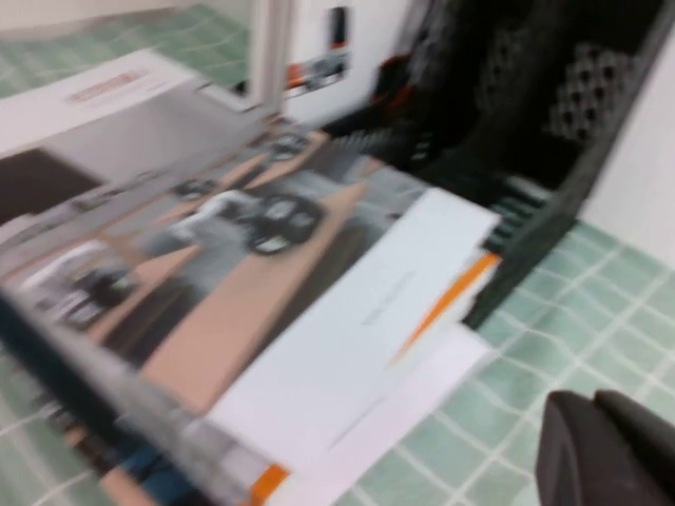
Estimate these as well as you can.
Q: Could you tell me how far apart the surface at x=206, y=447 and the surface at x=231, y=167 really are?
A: 7.2 inches.
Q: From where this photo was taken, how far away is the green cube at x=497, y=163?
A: No green cube visible.
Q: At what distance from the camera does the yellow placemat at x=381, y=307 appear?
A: Not in this picture.
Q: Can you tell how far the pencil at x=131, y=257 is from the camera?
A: No pencil visible.
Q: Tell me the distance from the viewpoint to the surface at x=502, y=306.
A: 19.4 inches.
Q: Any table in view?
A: Yes.
